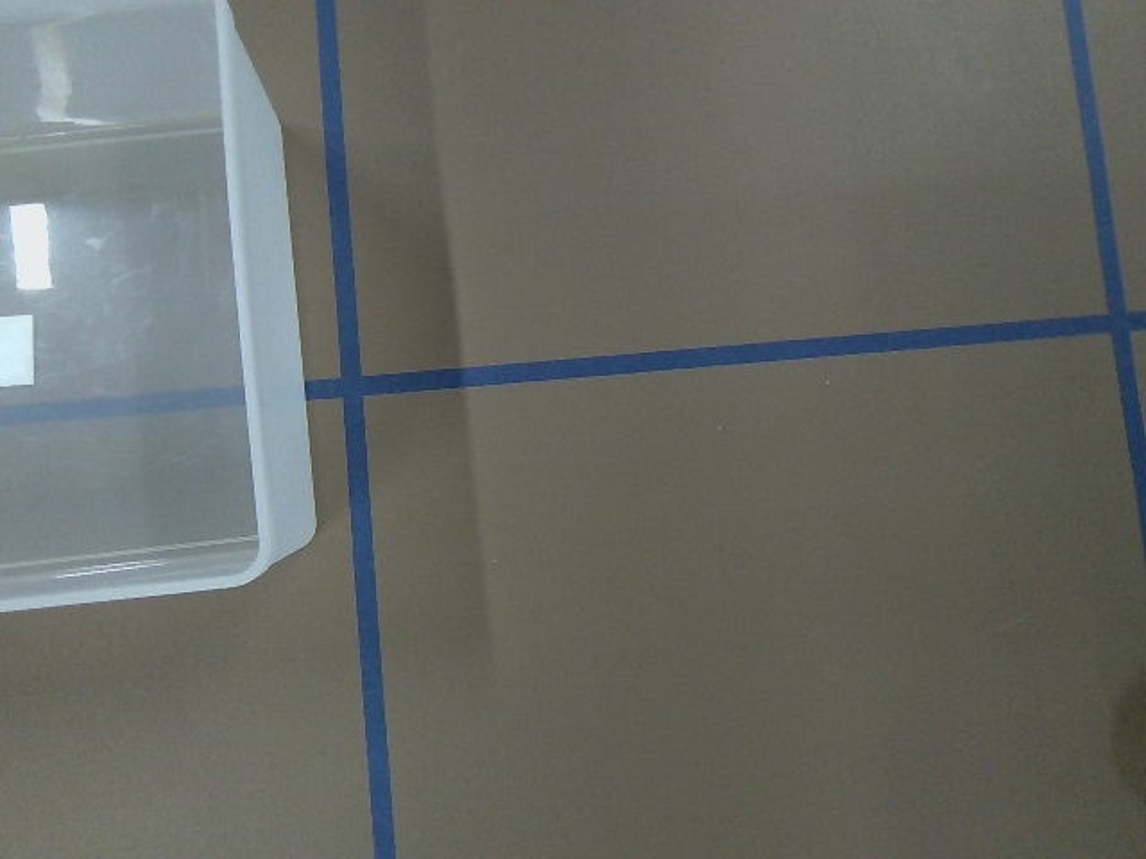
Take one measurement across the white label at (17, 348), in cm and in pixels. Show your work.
Actual size ~ 3.4 cm
Opposite edges: (17, 317), (17, 385)
Apparent size = 385 - 317 = 68 px
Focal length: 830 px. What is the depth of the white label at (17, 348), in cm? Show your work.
Distance = focal length * actual size / apparent size = 830 * 3.4 / 68 = 41.5 cm
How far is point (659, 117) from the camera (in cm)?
43.9
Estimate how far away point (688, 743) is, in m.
0.413
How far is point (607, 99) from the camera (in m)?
0.439
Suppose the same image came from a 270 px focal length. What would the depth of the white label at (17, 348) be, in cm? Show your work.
Distance = focal length * actual size / apparent size = 270 * 3.4 / 68 = 13.5 cm
